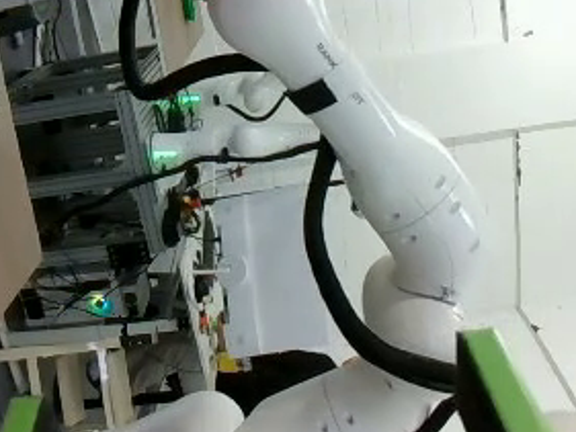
What's the depth of the spot at pixel (228, 216) in this frame?
Options: 4.30 m | 6.88 m | 2.68 m
-> 2.68 m
How far is the spot at pixel (484, 82) located from the spot at pixel (189, 377)?
Options: 4.53 m | 2.31 m | 0.60 m | 1.17 m
-> 2.31 m
camera distance: the spot at pixel (101, 414) less than the spot at pixel (519, 15)?
Options: Yes | No
-> Yes
Distance between the spot at pixel (228, 216) and the spot at pixel (415, 44) please
Options: 1.90 m | 1.06 m
-> 1.90 m
Say the depth of the spot at pixel (394, 150).
Options: 0.64 m | 1.14 m
-> 0.64 m
Which one is closer up, the spot at pixel (189, 377) or the spot at pixel (415, 44)?
Options: the spot at pixel (415, 44) | the spot at pixel (189, 377)
-> the spot at pixel (189, 377)
